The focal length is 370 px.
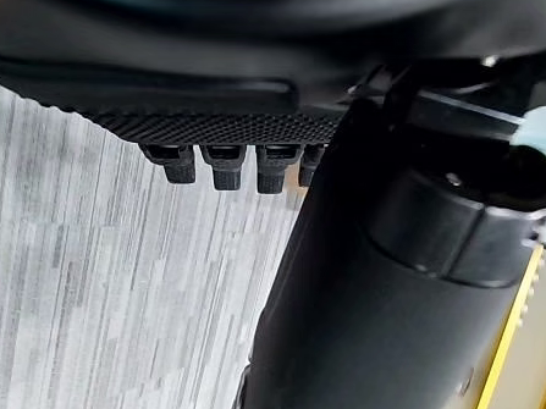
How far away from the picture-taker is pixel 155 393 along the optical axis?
1.05 meters

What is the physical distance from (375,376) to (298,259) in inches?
0.96

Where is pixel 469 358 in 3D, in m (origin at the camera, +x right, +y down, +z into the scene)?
(0.034, 0.027, 0.066)

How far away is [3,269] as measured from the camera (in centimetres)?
61.8

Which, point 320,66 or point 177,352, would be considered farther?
point 177,352

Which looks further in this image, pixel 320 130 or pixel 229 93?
pixel 320 130

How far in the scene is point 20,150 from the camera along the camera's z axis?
598 mm

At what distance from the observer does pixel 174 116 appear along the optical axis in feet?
0.28

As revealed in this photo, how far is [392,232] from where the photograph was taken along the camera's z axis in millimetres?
57

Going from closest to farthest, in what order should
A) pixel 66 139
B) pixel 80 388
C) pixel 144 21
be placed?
pixel 144 21
pixel 66 139
pixel 80 388

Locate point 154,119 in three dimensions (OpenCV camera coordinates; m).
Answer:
(-0.027, -0.020, 0.086)

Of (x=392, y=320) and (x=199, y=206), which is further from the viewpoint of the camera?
(x=199, y=206)

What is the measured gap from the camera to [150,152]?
14.5 cm

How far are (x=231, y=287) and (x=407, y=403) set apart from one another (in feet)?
4.05

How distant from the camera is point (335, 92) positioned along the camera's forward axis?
62 millimetres

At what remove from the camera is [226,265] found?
3.974 feet

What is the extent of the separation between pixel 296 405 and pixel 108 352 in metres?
0.94

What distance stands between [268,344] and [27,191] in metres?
0.69

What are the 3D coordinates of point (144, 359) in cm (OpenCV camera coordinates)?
(-34.4, 42.0, 97.7)

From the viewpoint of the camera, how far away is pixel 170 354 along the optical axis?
1066 mm

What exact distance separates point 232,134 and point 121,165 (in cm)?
74.0

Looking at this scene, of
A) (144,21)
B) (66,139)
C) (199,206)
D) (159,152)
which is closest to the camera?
(144,21)

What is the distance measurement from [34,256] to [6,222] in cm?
8.6
